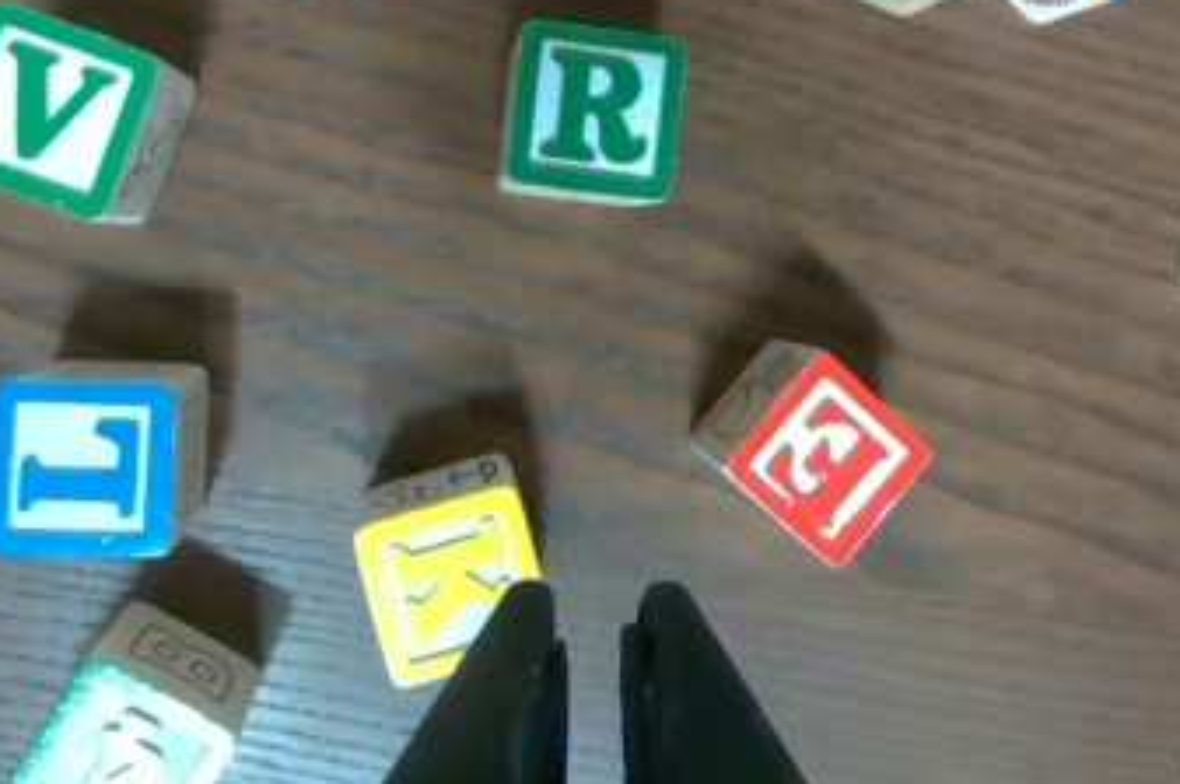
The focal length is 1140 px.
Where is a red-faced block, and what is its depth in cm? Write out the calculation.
Position in the image: (807, 439)
Endpoints: (763, 505), (862, 387)
Apparent size = √((862 - 763)² + (505 - 387)²) = 154 px
Actual size ≈ 2.8 cm
Depth = focal length × actual size / apparent size = 1140 × 2.8 / 154 = 20.7 cm
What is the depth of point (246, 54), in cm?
22.4
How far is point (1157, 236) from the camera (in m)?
0.250
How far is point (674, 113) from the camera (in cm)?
20.5
